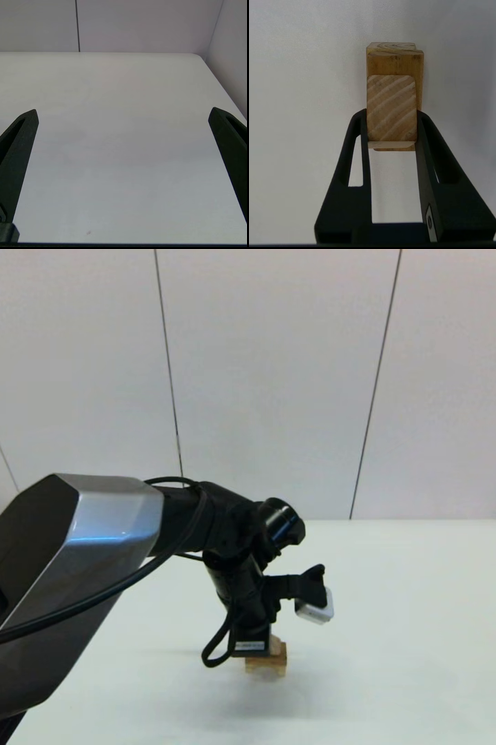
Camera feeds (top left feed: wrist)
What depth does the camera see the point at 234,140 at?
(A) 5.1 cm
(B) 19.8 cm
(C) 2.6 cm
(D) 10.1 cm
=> (D) 10.1 cm
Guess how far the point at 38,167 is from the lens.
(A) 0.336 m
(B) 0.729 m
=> (A) 0.336 m
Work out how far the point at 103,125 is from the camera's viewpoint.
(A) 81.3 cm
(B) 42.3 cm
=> (B) 42.3 cm
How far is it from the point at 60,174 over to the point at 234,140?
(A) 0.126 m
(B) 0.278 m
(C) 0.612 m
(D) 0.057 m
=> (B) 0.278 m
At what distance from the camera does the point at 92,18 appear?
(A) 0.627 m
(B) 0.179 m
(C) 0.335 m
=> (A) 0.627 m
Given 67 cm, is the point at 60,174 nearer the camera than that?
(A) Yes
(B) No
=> (A) Yes
